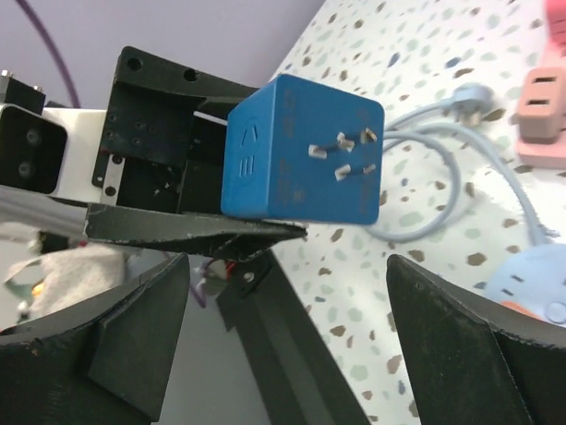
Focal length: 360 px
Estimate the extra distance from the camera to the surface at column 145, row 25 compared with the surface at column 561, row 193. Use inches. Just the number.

12.7

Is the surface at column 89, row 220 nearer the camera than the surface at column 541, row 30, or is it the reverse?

surface at column 89, row 220

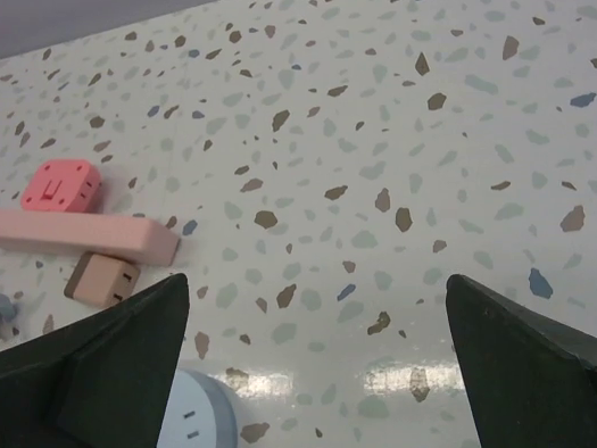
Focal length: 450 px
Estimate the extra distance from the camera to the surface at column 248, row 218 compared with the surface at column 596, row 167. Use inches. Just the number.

2.9

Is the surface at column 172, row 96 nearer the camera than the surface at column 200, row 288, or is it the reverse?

surface at column 200, row 288

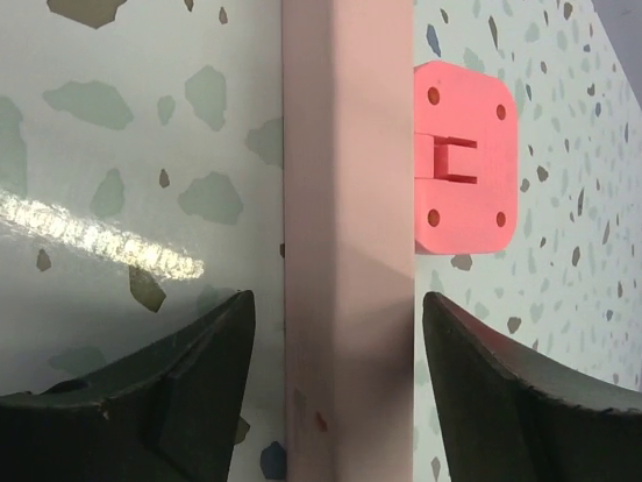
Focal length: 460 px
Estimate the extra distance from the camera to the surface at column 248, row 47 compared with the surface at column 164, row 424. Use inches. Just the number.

2.9

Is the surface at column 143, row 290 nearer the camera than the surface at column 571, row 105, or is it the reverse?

surface at column 143, row 290

